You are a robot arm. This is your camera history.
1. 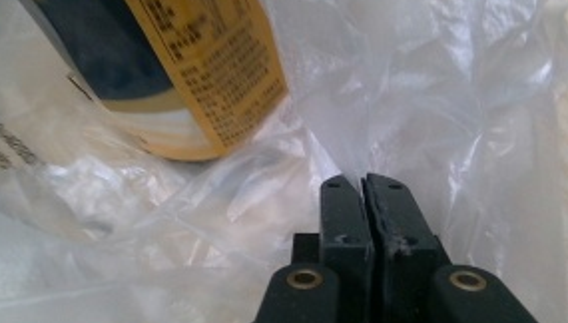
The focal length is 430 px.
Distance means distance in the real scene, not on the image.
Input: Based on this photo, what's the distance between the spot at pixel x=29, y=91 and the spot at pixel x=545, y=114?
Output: about 150 millimeters
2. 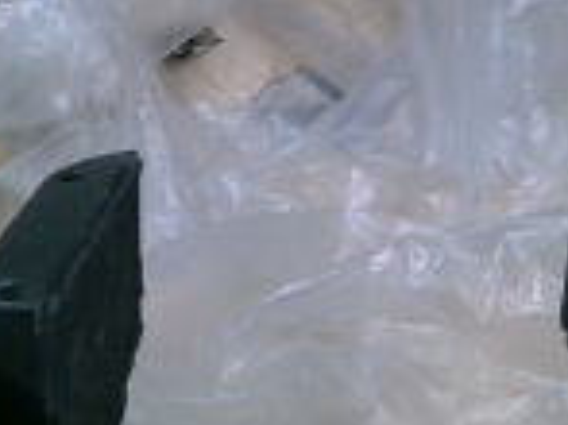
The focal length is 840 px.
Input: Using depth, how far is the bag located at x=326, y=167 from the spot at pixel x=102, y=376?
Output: about 135 millimeters
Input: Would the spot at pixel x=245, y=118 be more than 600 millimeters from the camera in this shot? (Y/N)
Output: N
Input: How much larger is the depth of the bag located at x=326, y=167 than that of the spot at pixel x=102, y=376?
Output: about 129 millimeters
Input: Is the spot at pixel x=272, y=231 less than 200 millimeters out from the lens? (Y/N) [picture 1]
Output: Y
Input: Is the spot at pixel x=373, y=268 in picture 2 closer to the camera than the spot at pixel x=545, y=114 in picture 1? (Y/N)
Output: N
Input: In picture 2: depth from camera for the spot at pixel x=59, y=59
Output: about 207 millimeters
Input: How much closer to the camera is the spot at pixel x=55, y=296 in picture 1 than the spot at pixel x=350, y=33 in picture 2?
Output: 153 millimeters
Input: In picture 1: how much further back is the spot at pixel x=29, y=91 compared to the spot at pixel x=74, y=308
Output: about 41 millimeters
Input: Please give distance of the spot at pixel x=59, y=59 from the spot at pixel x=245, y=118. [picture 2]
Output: about 52 millimeters
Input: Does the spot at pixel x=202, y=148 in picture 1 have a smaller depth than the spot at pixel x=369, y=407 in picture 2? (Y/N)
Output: Y
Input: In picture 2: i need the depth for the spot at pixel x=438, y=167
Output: about 209 millimeters
